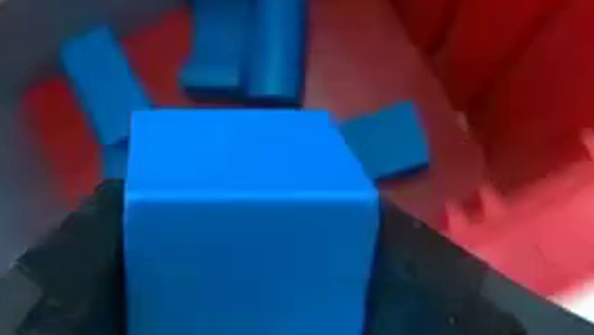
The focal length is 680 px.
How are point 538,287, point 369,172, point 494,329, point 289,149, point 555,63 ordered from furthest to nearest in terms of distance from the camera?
point 369,172 > point 555,63 > point 538,287 > point 289,149 > point 494,329

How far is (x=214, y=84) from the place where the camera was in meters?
0.33

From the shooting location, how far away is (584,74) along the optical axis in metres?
0.23

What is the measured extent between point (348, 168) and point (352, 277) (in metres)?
0.01

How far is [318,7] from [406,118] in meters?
0.08

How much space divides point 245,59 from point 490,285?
0.27 m

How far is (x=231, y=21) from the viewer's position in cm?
34.4

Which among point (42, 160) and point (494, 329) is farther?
point (42, 160)

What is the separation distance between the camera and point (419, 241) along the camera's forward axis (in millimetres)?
87

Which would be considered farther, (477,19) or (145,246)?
(477,19)

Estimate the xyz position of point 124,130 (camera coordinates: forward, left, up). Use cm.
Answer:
(32.2, 8.4, 1.7)

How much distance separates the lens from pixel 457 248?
0.08 meters

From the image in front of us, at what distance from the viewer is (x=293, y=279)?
0.09 metres

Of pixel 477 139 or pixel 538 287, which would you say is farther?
pixel 477 139

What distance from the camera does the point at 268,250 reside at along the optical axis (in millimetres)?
83

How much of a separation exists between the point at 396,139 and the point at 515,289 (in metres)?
0.26

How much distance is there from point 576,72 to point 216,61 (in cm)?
16.6

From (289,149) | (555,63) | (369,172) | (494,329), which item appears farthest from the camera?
(369,172)

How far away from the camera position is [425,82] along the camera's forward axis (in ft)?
1.16

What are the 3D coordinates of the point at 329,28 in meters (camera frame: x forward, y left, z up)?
(0.358, -0.016, 0.073)

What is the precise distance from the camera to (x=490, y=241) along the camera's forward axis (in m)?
0.14

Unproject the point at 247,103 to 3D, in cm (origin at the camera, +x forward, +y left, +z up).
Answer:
(34.7, 2.6, 3.3)
